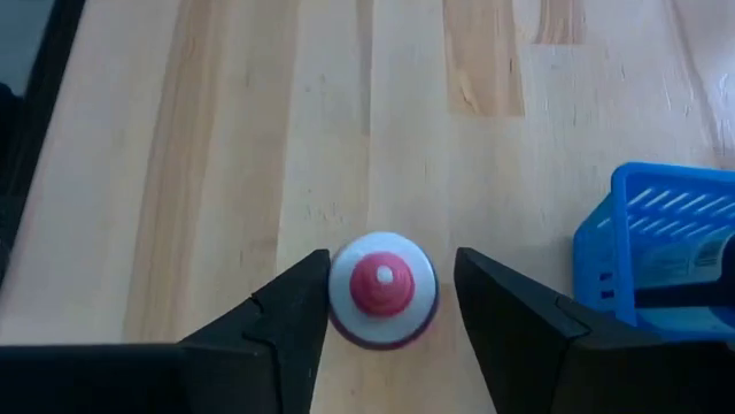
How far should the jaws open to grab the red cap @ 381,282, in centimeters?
It's about 1.5 centimeters across.

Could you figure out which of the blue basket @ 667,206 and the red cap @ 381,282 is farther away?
The more distant is the blue basket.

